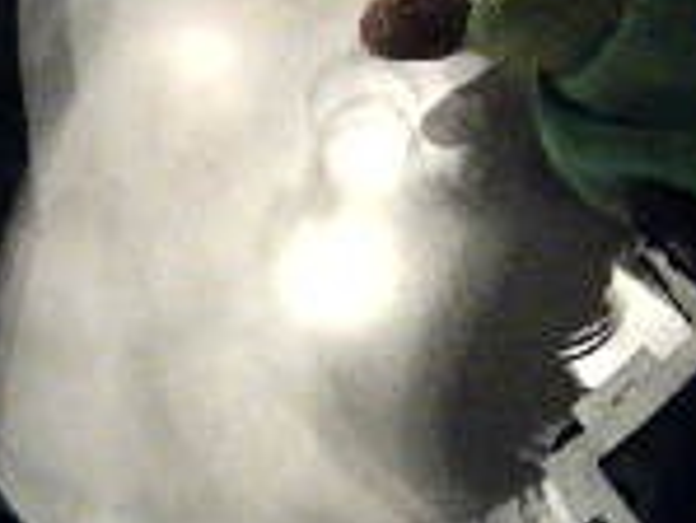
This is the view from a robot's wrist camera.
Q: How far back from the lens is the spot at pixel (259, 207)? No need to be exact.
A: 99 millimetres
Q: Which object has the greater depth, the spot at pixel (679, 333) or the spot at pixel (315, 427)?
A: the spot at pixel (315, 427)
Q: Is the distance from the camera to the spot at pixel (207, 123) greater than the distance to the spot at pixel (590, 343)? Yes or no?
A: yes
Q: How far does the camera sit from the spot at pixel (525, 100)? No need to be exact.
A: 74 millimetres
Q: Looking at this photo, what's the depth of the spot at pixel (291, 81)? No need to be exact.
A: 94 millimetres
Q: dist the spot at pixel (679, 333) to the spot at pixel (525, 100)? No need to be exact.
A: 77 millimetres
